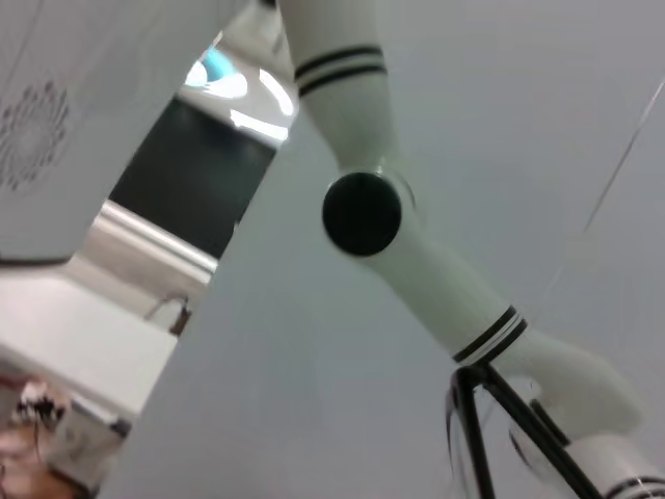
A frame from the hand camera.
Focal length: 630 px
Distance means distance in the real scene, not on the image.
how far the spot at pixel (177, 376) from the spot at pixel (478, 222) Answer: I'd say 0.430 metres.
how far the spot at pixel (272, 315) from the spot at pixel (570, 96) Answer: I'd say 0.451 metres.
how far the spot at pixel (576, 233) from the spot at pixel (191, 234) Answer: I'd say 2.453 metres.
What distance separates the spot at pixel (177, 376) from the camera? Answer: It's about 0.815 metres away.
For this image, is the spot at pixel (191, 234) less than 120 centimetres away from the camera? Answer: Nope.
